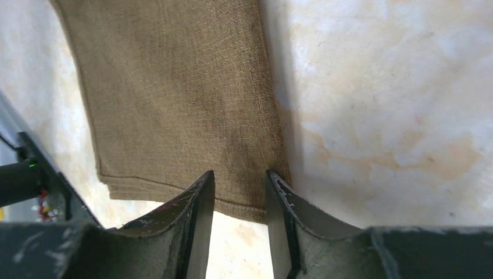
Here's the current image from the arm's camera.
How distant is the cloth at (170, 54) from the gripper fingertips? I need it in cm.
10.2 cm
